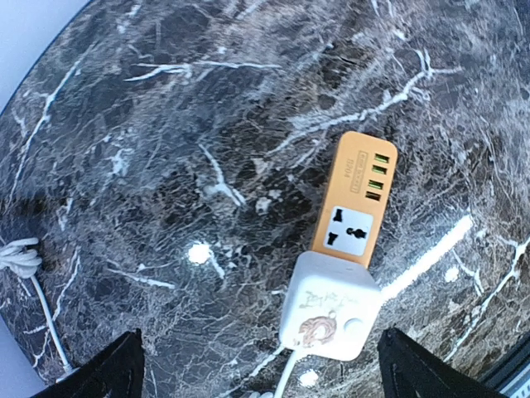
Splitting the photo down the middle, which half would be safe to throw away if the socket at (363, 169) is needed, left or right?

left

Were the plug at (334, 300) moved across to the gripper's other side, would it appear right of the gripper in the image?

no

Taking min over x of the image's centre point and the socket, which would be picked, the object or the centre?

the centre

